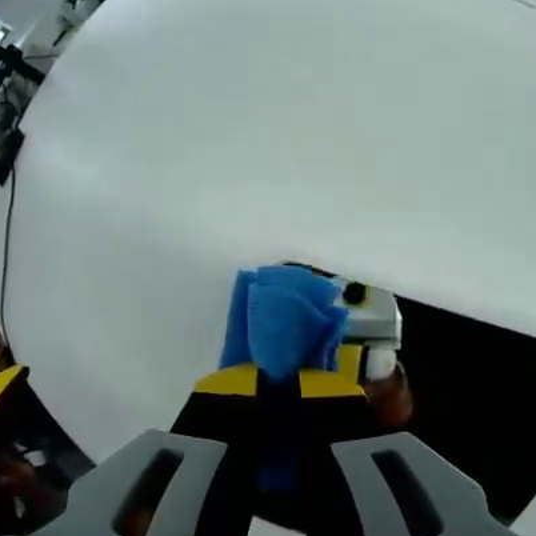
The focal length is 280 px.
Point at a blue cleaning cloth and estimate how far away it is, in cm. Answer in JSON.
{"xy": [284, 320], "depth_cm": 10.2}
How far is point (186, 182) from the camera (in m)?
0.175
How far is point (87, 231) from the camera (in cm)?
20.0
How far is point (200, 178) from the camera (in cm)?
17.2
